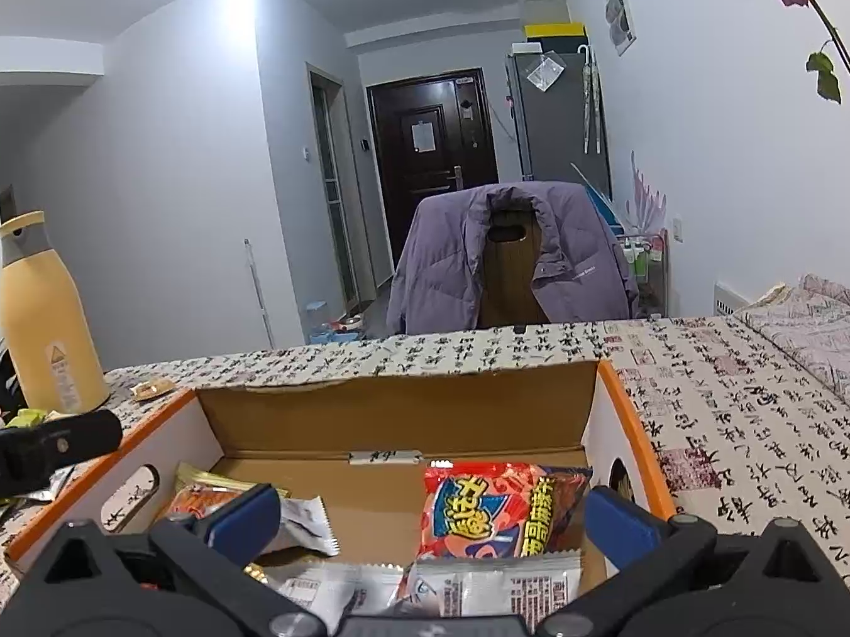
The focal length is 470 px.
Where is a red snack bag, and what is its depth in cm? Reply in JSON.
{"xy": [483, 511], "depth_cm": 24.0}
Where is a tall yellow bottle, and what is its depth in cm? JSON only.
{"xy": [43, 320], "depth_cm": 46.9}
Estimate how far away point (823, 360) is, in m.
0.35
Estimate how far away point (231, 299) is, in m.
2.78
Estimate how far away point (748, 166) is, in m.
0.93
